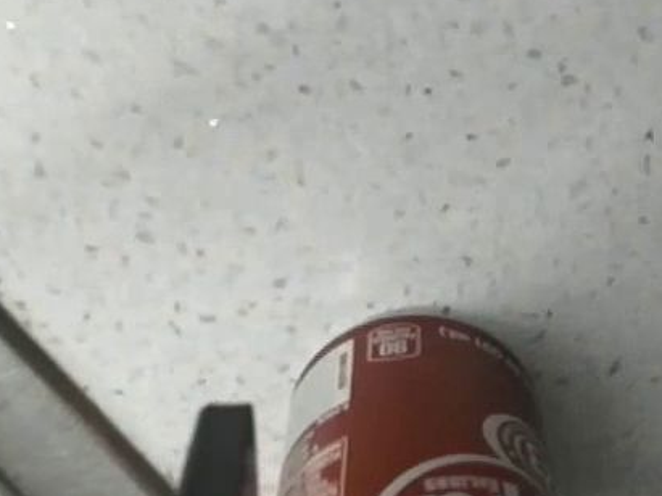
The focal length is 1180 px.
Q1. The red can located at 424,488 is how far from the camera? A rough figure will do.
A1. 201 mm.

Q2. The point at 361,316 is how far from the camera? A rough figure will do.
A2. 261 mm.

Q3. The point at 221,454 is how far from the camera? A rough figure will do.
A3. 141 mm.

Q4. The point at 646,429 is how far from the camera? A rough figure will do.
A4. 271 mm.

